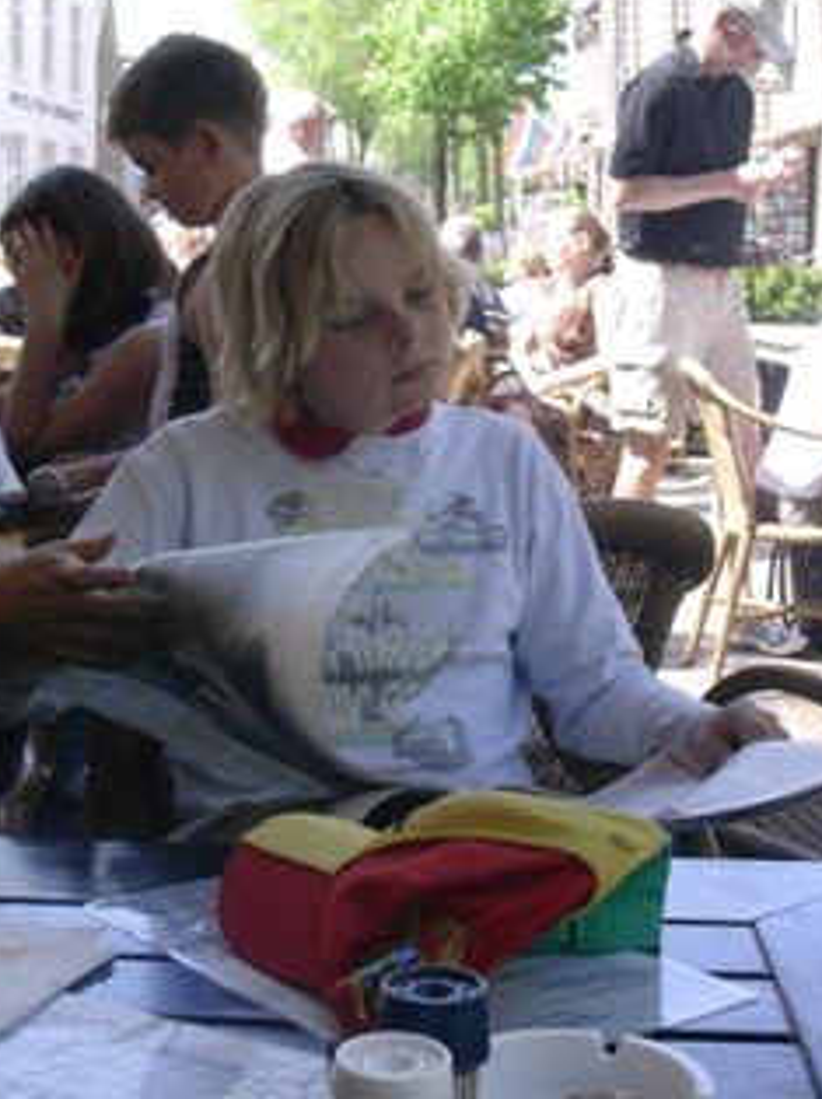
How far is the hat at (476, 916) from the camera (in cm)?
110.0
